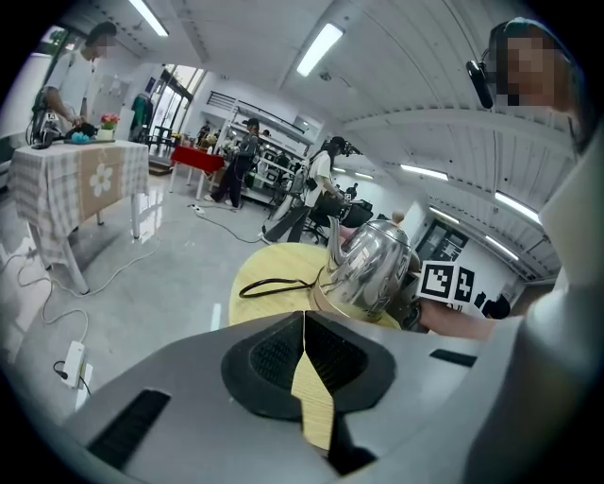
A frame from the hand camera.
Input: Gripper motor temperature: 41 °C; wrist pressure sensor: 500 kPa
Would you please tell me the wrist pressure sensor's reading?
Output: 500 kPa
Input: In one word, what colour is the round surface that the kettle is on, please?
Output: Yellow
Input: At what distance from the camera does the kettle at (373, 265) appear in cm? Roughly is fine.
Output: 20 cm
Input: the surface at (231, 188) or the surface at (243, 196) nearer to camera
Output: the surface at (231, 188)
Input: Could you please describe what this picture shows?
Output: A wide-angle view past a gripper shows a shiny metal kettle and a dark cord on a round yellow surface, with several people and cloth-covered tables in a bright room behind.
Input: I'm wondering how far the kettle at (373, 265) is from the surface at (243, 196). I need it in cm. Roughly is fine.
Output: 346 cm
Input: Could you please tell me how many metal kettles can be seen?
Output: There is one metal kettle.
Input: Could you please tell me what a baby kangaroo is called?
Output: A joey
